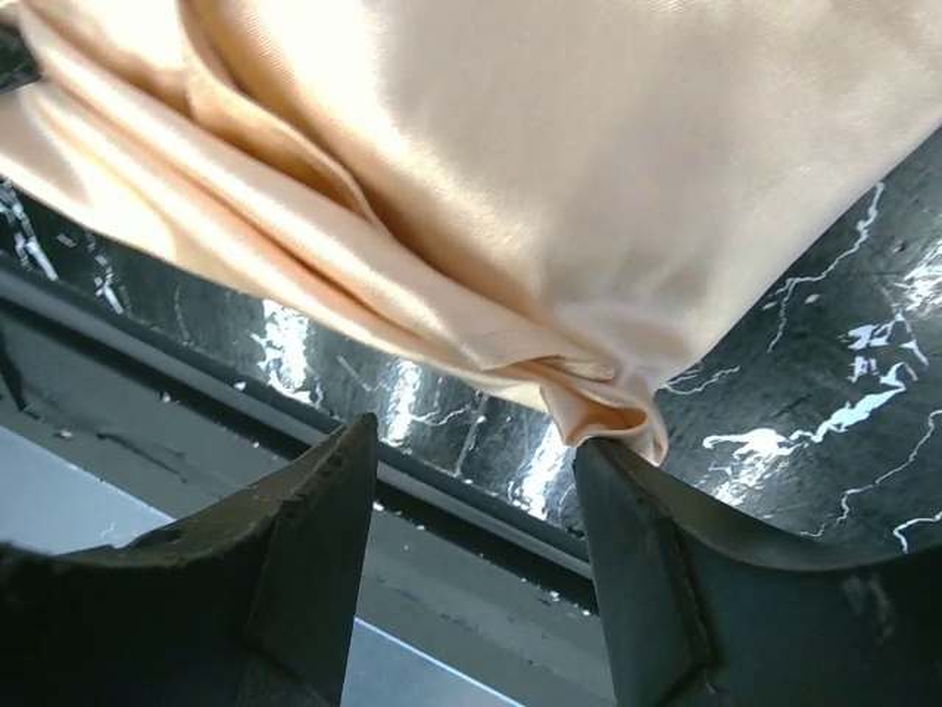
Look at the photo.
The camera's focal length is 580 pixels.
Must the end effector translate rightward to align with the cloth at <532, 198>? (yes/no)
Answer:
Yes
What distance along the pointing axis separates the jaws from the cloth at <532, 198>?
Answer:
Estimated 27mm.
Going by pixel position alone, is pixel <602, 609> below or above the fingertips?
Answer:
Pixel <602, 609> appears below the fingertips in the camera image.
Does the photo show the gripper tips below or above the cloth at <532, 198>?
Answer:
In the photo, the gripper tips are below the cloth at <532, 198>.
